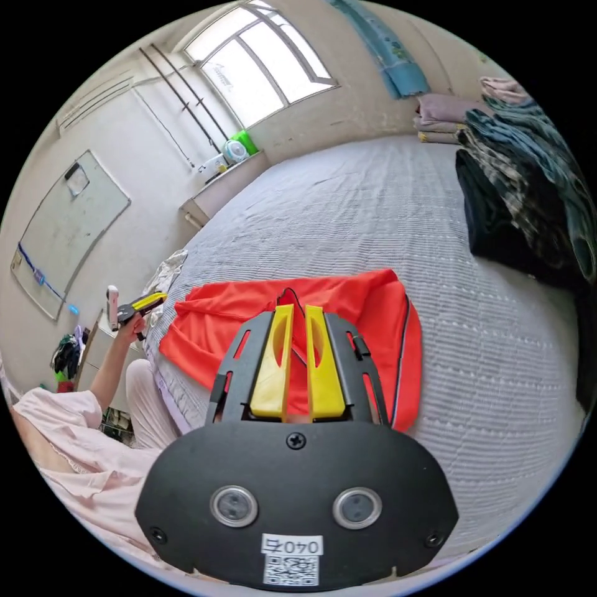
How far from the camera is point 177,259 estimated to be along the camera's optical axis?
850 millimetres

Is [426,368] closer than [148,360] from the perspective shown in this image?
Yes

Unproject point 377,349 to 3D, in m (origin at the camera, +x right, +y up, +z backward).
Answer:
(0.107, -0.059, -0.209)

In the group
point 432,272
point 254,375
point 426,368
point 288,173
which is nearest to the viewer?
point 254,375

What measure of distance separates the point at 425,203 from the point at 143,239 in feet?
6.425

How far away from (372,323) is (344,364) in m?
0.175

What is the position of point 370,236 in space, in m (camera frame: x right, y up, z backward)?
(0.173, 0.157, -0.362)

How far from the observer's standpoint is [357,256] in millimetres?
342

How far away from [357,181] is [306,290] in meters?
0.557

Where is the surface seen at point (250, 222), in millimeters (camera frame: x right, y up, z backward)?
(-212, 384, -749)

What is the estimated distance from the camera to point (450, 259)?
0.236m

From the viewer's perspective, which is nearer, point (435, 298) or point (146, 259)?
point (435, 298)

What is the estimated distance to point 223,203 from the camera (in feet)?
4.707

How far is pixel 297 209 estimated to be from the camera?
60.7 centimetres

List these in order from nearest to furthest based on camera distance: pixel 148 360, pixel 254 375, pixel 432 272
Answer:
pixel 254 375 < pixel 432 272 < pixel 148 360

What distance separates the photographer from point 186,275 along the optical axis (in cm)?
74.6

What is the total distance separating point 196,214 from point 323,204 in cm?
143.2

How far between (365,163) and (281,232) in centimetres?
62.2

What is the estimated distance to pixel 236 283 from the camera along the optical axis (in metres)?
0.444

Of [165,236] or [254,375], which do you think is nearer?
[254,375]

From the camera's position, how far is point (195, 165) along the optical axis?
4.379 ft

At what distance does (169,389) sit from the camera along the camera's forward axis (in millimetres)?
368

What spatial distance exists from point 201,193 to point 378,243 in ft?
5.329
